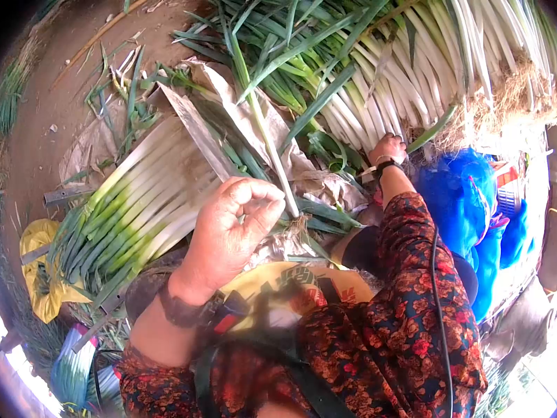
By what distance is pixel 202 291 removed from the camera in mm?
187

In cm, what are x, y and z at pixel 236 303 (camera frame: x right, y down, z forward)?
(-4.7, 10.5, 22.0)

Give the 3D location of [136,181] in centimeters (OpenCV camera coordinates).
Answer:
(-37.0, -7.3, 46.7)

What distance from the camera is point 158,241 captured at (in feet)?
1.54

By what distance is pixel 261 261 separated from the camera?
713 millimetres

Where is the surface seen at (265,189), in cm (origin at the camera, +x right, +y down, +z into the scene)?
(-1.4, -2.0, 22.5)

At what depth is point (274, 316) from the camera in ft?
1.20

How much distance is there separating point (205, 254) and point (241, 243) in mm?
35

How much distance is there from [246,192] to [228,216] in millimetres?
32

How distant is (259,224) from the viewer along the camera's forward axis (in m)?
0.20

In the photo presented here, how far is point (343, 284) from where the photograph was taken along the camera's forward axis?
0.45 metres

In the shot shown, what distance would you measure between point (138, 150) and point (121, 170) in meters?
0.08

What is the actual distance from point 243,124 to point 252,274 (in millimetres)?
418

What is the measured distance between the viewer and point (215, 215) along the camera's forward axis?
0.627 ft

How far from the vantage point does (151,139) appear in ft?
1.41

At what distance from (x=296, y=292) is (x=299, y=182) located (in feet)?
1.02

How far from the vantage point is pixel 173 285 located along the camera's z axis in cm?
18.9
